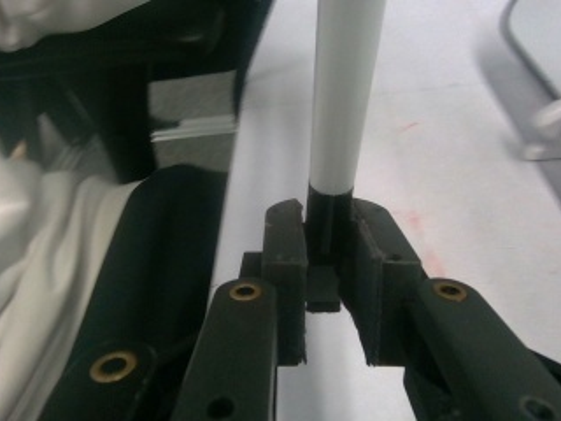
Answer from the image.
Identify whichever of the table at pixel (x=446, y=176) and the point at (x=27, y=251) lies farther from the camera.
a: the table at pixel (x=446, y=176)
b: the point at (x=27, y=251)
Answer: b
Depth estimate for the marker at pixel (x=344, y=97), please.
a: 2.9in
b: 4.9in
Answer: a
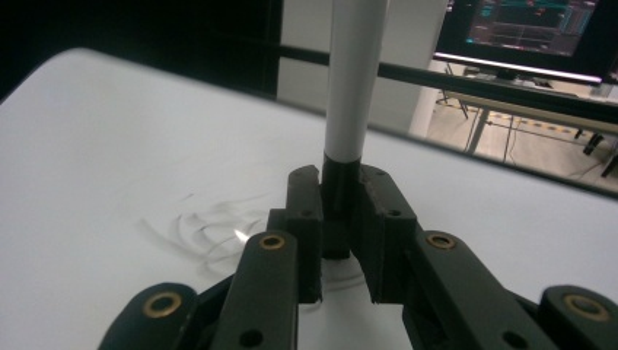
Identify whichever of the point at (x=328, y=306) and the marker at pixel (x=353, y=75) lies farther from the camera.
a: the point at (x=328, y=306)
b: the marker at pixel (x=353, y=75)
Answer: a
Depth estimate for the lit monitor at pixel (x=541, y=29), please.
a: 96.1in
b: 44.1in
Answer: b
